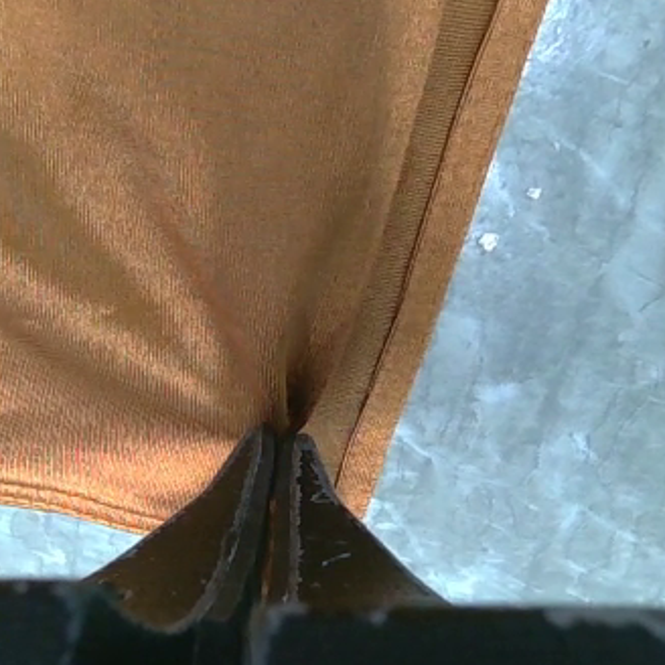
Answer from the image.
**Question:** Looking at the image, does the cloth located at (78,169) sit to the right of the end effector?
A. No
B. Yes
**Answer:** A.

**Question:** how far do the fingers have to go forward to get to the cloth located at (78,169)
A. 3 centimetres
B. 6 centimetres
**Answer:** A.

